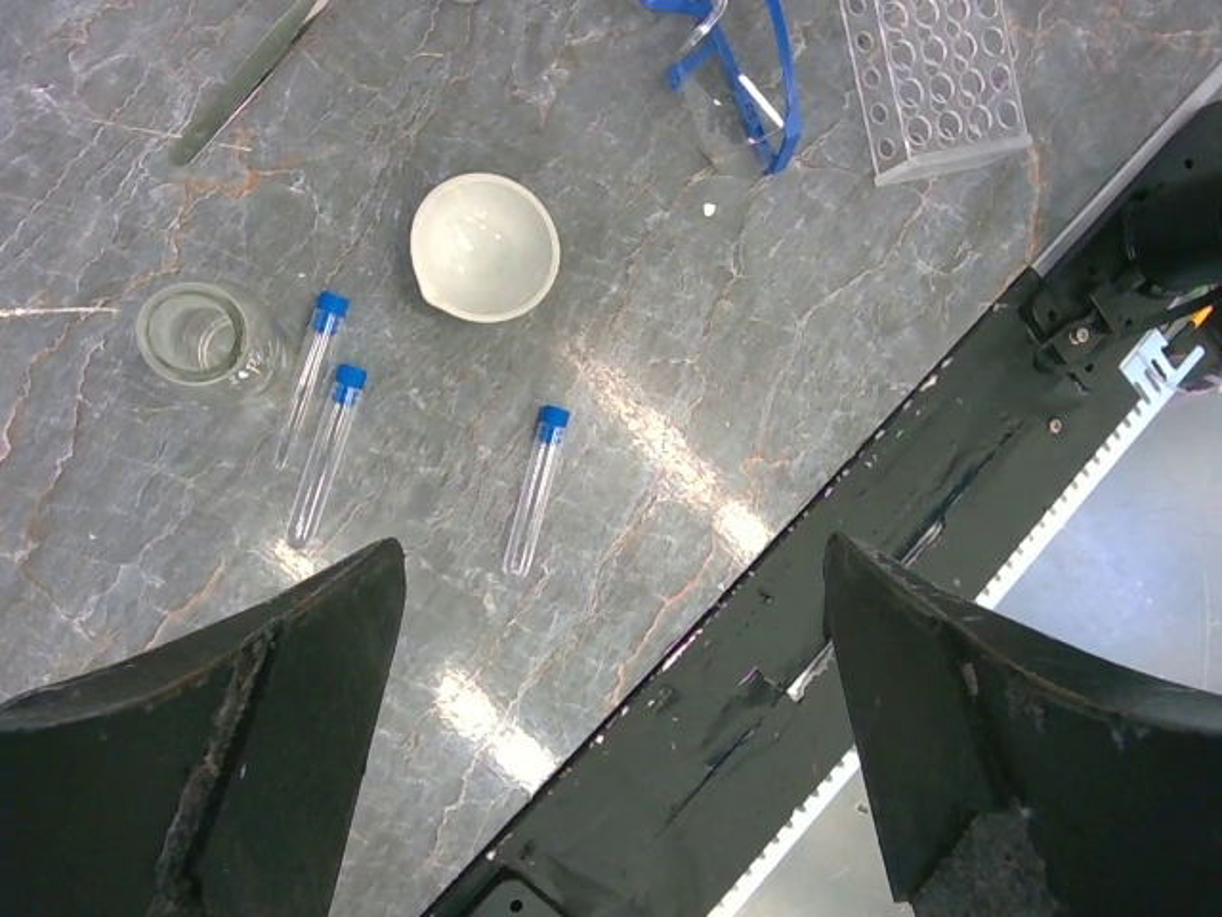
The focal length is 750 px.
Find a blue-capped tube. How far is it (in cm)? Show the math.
Position in the image: (325, 459)
Endpoints: (296, 547), (354, 365)
Size in pixels = sqrt((354 - 296)**2 + (547 - 365)**2) = 191 px
Real size ~ 8.6 cm
Depth = focal length * real size / size in pixels = 750 * 8.6 / 191 = 33.8 cm
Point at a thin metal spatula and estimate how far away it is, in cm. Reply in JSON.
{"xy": [287, 33], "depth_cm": 32.7}
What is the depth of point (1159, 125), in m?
0.458
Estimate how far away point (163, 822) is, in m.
0.071
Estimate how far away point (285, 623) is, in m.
0.099
